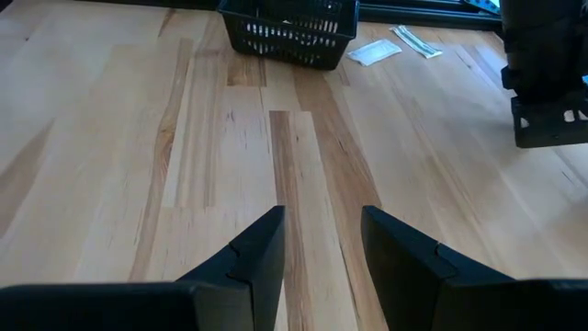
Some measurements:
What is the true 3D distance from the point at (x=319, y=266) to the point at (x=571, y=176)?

From the point at (x=319, y=266) to the point at (x=571, y=176) it is 0.286 m.

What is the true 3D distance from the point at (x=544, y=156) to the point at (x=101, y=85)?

From the point at (x=544, y=156) to the point at (x=101, y=85) it is 0.473 m.

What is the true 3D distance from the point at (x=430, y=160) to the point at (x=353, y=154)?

From the point at (x=430, y=160) to the point at (x=353, y=154) it is 0.079 m.

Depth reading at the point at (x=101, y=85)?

From the lens, the point at (x=101, y=85) is about 0.302 m away.

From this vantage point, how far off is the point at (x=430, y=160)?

The camera is separated from the point at (x=430, y=160) by 0.292 m.

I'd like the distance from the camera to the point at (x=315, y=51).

The scene depth at the point at (x=315, y=51) is 0.348 m.

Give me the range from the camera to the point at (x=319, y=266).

As far as I can tell, the point at (x=319, y=266) is 0.210 m from the camera.

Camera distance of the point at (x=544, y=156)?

The camera is separated from the point at (x=544, y=156) by 0.317 m.

